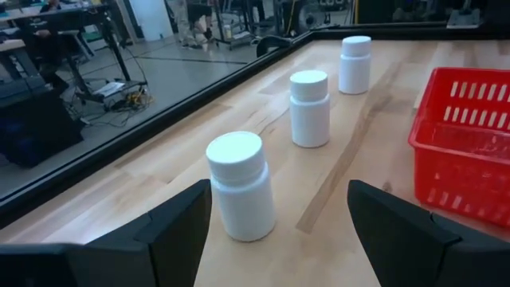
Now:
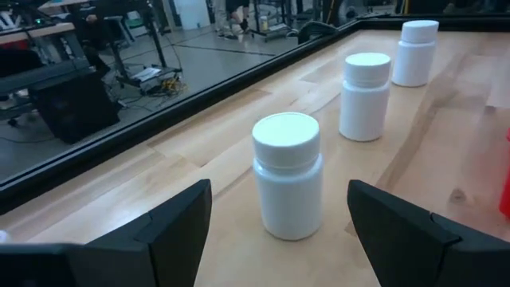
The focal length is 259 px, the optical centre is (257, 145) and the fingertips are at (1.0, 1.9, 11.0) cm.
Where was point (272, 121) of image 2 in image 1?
[222, 141]
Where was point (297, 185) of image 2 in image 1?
[248, 194]
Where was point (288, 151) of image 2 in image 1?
[236, 166]
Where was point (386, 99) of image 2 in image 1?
[329, 109]
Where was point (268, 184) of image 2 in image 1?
[225, 195]
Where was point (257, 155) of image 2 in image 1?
[212, 171]
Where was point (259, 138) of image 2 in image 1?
[211, 157]
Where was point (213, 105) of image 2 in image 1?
[180, 121]
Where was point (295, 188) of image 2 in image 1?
[246, 197]
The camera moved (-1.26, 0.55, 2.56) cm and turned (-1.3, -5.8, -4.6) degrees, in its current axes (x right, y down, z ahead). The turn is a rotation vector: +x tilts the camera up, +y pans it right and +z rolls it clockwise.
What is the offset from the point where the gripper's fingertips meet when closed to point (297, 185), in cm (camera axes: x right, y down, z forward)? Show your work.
In image 1: (248, 194)
Lens distortion: small
With the camera's turn undone = (248, 194) rotated by (1.3, 5.8, 4.6) degrees = (271, 188)
Disparity in x = 271 - 297 = -26 px
Pixels from centre = 271 - 257 = 14 px
Depth = (focal length * move right - pixels from centre * move ahead) / disparity = (259 * (-1.26) - 14 * 2.56) / (-26) = (-326.34 - 35.84) / (-26) = -362.18 / (-26) = 13.9 cm
Right of the camera = (x - centre x) * depth / focal length = (297 - 257) * 13.9 / 259 = 2.1 cm
Down from the camera = (y - centre y) * depth / focal length = (185 - 145) * 13.9 / 259 = 2.1 cm
Offset = (right, down, depth) - fingertips = (2.1, 2.1, 13.9) - (1.0, 1.9, 11.0) = (1.1, 0.2, 2.9) cm
Would the fingertips close on that exact spot? no
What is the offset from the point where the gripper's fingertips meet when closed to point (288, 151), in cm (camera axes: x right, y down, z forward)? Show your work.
In image 1: (236, 166)
Lens distortion: small
With the camera's turn undone = (236, 166) rotated by (1.3, 5.8, 4.6) degrees = (261, 159)
Disparity in x = 261 - 288 = -27 px
Pixels from centre = 261 - 257 = 4 px
Depth = (focal length * move right - pixels from centre * move ahead) / disparity = (259 * (-1.26) - 4 * 2.56) / (-27) = (-326.34 - 10.24) / (-27) = -336.58 / (-27) = 12.5 cm
Right of the camera = (x - centre x) * depth / focal length = (288 - 257) * 12.5 / 259 = 1.5 cm
Down from the camera = (y - centre y) * depth / focal length = (151 - 145) * 12.5 / 259 = 0.3 cm
Offset = (right, down, depth) - fingertips = (1.5, 0.3, 12.5) - (1.0, 1.9, 11.0) = (0.5, -1.6, 1.5) cm
Would the fingertips close on that exact spot? no
